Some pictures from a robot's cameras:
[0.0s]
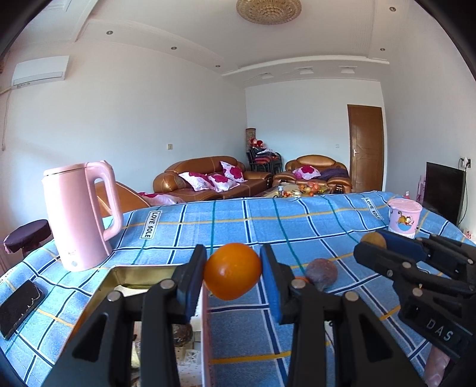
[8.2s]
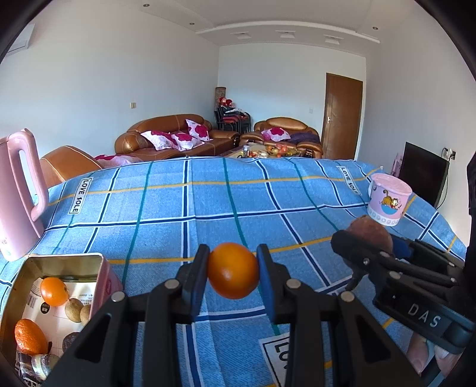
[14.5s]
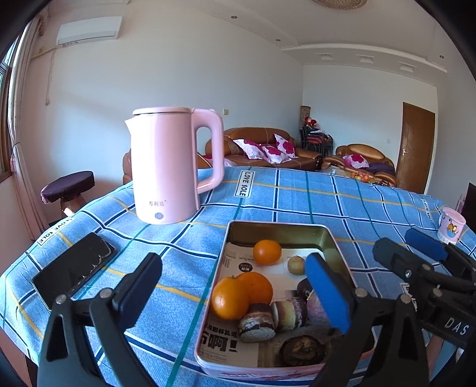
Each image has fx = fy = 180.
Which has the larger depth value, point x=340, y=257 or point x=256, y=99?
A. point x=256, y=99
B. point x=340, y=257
A. point x=256, y=99
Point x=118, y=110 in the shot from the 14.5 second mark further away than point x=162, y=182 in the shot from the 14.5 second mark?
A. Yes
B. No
A. Yes
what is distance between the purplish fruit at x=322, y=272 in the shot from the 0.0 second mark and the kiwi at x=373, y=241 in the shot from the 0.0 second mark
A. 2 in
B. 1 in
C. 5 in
C. 5 in
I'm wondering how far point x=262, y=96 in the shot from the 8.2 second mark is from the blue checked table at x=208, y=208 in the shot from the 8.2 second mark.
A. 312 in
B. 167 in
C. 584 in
B. 167 in
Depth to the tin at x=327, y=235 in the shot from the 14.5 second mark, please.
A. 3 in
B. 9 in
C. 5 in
B. 9 in
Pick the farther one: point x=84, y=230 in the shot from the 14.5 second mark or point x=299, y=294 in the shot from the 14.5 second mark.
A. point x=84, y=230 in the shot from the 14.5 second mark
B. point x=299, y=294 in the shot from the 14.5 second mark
A. point x=84, y=230 in the shot from the 14.5 second mark
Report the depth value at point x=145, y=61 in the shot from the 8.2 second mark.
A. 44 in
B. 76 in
B. 76 in
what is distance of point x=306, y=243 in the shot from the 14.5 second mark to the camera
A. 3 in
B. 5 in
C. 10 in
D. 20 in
C. 10 in
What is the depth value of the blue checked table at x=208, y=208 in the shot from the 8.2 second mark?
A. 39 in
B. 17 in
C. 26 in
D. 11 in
D. 11 in
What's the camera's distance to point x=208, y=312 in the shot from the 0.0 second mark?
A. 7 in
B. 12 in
A. 7 in
